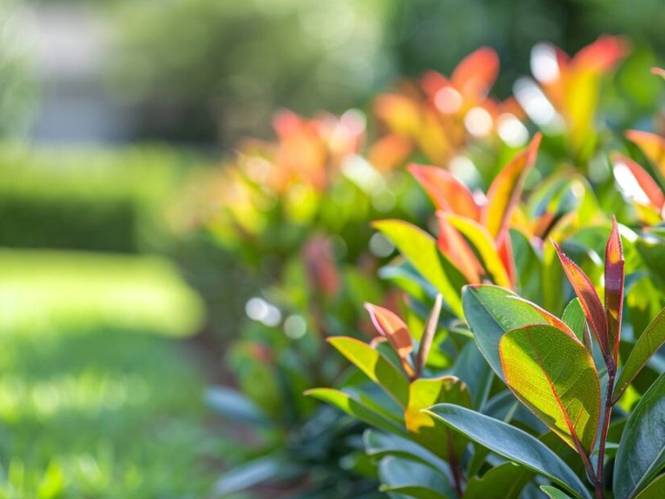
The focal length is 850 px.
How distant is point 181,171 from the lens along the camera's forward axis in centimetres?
1502

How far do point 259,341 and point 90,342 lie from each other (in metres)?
3.40

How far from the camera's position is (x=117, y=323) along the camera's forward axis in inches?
265

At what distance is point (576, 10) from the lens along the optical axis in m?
3.85

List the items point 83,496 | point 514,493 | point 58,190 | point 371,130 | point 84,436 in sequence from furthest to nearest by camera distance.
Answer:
point 58,190 > point 371,130 > point 84,436 > point 83,496 > point 514,493

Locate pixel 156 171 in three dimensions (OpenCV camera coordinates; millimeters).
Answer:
(-3079, -1374, 15085)

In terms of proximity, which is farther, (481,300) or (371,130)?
(371,130)

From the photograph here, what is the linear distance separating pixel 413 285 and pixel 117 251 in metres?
13.6

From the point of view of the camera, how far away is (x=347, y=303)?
230 centimetres

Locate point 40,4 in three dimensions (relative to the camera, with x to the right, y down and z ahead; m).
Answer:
(-12.13, -10.20, 36.25)

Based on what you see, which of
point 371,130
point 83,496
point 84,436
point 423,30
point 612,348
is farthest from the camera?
point 371,130

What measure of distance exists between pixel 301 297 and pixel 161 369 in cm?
291

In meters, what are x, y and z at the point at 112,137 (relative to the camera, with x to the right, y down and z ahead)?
(-8.12, -4.16, 32.04)

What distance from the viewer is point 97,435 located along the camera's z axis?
346cm

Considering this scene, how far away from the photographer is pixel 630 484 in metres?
1.23

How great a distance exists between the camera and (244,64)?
25926 millimetres

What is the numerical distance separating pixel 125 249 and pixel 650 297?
13959 mm

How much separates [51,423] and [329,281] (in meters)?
1.72

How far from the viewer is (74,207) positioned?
14506 millimetres

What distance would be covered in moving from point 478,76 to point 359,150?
559mm

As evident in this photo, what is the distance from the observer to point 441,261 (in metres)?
1.63

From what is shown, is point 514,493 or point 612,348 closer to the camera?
point 612,348
